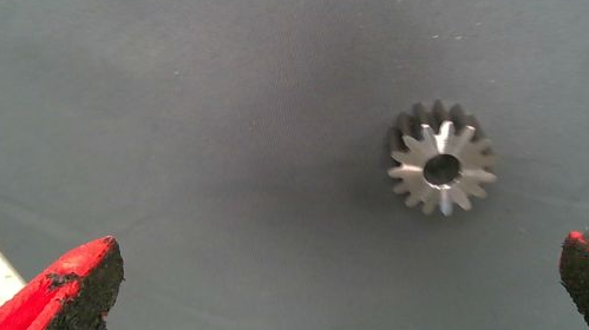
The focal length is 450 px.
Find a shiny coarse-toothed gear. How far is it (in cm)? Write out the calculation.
Position in the image: (442, 152)
Opposite edges: (442, 103), (442, 212)
Size in the image = 212 - 103 = 109 px
Real size ≈ 4.5 cm
Distance from the camera = focal length × real size / size in the image = 450 × 4.5 / 109 = 18.6 cm
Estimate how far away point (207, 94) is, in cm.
19.6
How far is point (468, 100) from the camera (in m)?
0.185
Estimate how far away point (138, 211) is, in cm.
22.3
